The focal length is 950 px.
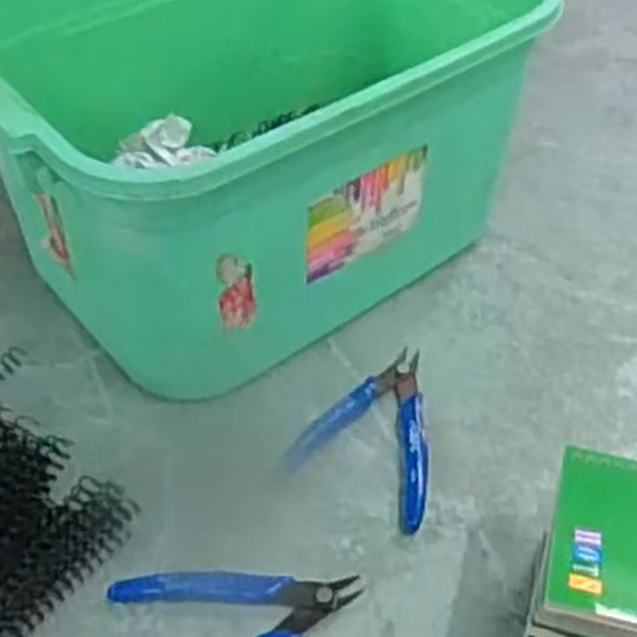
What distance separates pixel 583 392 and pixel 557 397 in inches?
0.67

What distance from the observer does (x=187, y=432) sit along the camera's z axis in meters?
0.565

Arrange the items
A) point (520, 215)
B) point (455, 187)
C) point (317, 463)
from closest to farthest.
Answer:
point (317, 463) < point (455, 187) < point (520, 215)

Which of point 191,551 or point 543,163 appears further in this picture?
point 543,163

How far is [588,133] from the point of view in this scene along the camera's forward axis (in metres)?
0.784

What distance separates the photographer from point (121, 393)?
1.934ft

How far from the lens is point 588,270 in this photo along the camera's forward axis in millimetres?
660

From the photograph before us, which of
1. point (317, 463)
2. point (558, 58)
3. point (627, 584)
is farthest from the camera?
point (558, 58)

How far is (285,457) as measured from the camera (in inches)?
21.55

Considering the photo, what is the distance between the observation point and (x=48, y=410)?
0.574 m

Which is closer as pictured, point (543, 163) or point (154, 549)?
point (154, 549)

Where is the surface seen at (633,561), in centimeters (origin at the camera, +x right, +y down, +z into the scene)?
(13.3, 10.2, 40.2)

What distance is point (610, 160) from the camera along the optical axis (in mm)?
759

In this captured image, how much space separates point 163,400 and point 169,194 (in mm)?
186

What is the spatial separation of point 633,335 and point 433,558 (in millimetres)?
214

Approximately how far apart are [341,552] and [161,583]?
94 millimetres

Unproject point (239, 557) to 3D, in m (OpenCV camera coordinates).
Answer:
(-0.041, 0.126, 0.510)

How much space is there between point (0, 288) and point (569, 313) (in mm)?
390

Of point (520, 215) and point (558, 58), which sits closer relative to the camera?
point (520, 215)

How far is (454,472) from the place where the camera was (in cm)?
54.3

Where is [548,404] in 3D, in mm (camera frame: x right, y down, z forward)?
(140, 52, 576)

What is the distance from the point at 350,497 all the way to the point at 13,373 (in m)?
0.214

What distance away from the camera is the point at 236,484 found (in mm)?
538
